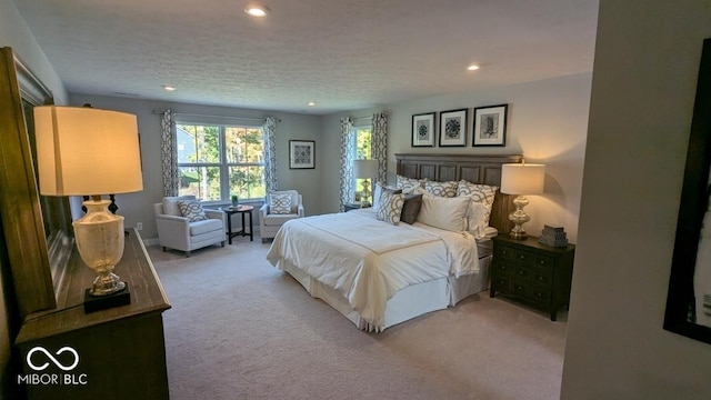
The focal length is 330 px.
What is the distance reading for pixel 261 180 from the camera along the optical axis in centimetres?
673

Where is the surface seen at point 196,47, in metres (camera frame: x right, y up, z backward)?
(-1.24, 1.19, -2.58)

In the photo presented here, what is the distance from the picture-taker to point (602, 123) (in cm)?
118

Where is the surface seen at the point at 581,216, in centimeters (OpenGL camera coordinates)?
(86, -6, -125)

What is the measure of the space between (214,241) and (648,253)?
5.40 metres

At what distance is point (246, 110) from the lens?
247 inches

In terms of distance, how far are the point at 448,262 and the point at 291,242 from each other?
1.83m

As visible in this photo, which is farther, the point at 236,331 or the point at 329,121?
the point at 329,121

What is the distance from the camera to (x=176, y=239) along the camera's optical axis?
16.4ft

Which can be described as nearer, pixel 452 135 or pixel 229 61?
pixel 229 61

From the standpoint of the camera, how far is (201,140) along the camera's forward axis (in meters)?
6.02

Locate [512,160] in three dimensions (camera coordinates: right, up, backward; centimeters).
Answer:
(181, 45, -382)

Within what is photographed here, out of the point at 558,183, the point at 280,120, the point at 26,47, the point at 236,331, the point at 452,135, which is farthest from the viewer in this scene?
the point at 280,120

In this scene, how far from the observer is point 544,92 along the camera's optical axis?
3580 mm

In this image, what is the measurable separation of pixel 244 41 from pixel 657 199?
8.34 feet

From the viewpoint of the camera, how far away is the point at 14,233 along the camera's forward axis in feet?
4.33

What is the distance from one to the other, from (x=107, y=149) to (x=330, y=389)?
1918 millimetres

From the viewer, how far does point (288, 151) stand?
691 centimetres

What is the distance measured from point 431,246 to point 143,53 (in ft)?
10.0

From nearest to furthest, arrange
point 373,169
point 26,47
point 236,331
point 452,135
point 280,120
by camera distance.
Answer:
point 26,47, point 236,331, point 452,135, point 373,169, point 280,120

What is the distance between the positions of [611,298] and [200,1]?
234 cm

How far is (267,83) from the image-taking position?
3.92 metres

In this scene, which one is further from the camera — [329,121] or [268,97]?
[329,121]
